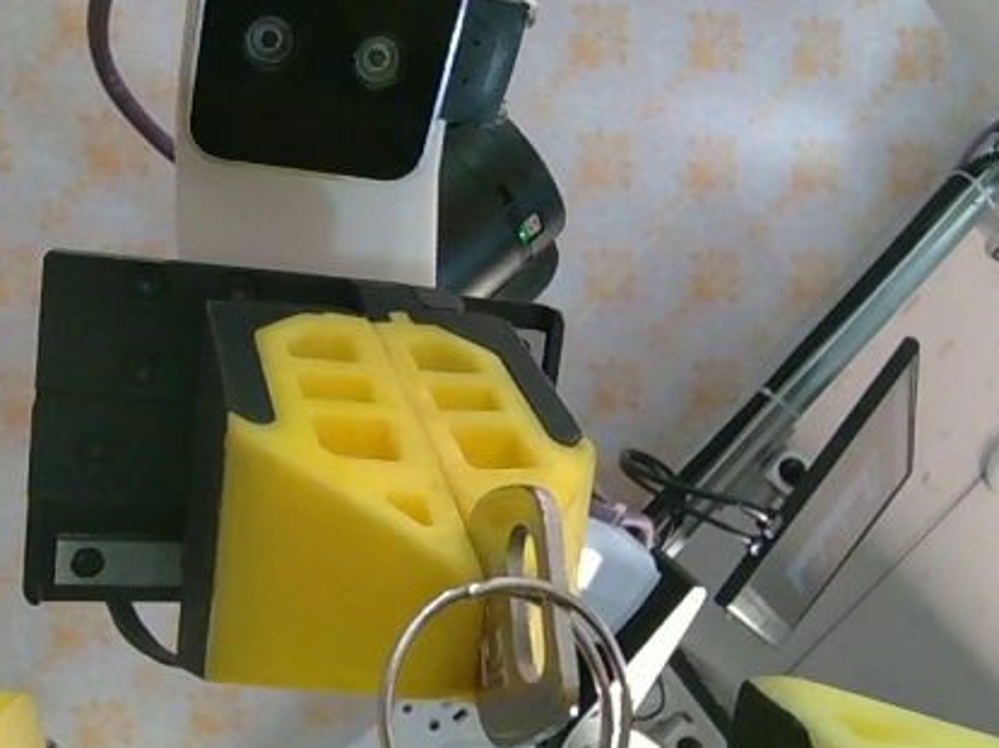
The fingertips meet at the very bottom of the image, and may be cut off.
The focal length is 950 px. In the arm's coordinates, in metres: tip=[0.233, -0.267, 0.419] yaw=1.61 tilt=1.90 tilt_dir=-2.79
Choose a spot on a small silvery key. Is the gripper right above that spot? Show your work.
Small silvery key: pixel (506, 592)
Going straight down, the gripper lands at: (395, 727)
Gap right in the picture ≈ 0.001 m
Gap up in the picture ≈ 0.004 m
Picture right, in the arm's axes = (cos(yaw), sin(yaw)) = (cos(1.61), sin(1.61)) = (-0.039, 0.999)
Picture up, in the arm's axes = (-sin(yaw), cos(yaw)) = (-0.999, -0.039)
Move = gap right × picture right + gap up × picture up = 0.001 × (-0.039, 0.999) + 0.004 × (-0.999, -0.039) = (-0.004, 0.001) m
Target = tip + move = (0.233, -0.267) + (-0.004, 0.001) = (0.229, -0.266) m
Distance to move = √((-0.004)² + 0.001²) = 0.004 m
Lined up (within 0.02 m)? 0.004 < 0.02, so yes
